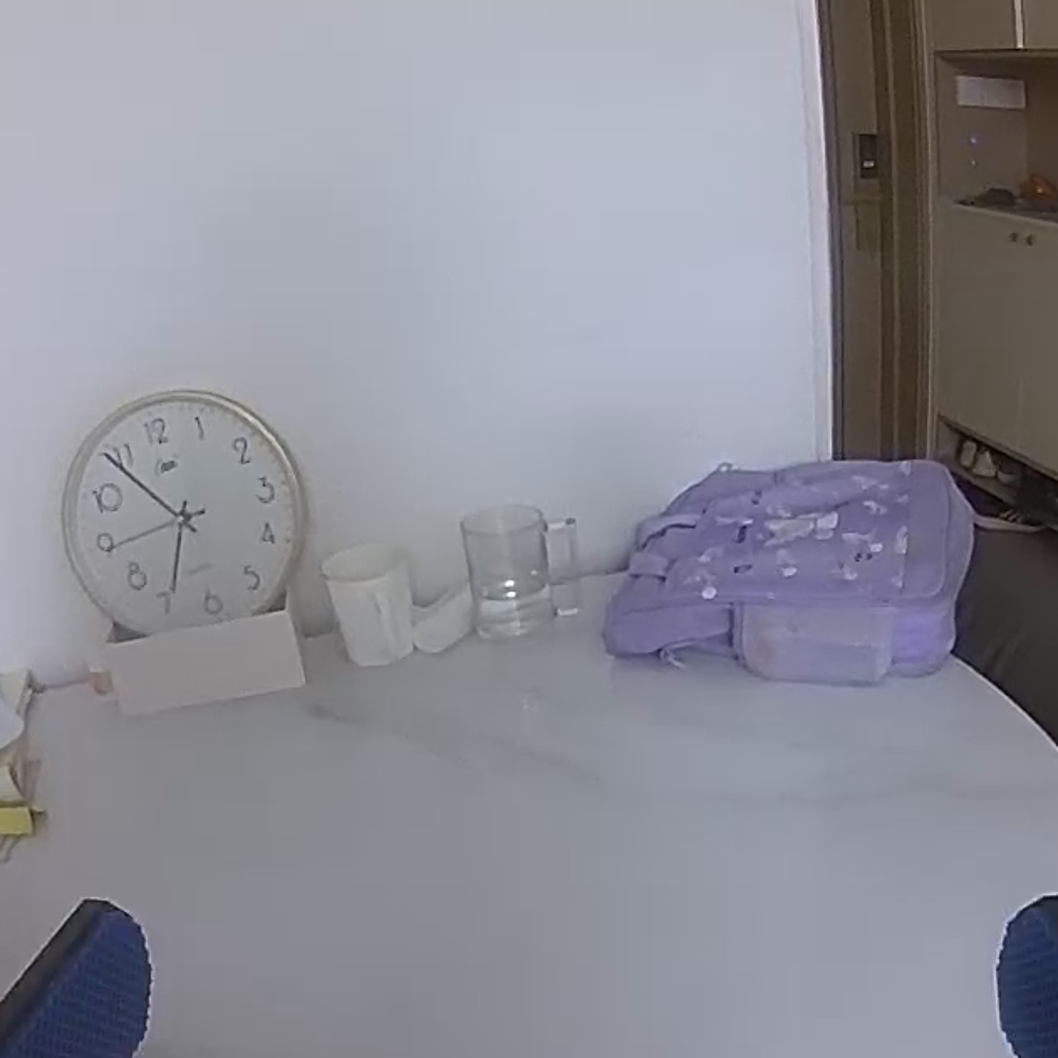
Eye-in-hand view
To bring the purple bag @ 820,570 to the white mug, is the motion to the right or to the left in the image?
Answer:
left
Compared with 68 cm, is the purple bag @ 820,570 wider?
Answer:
no
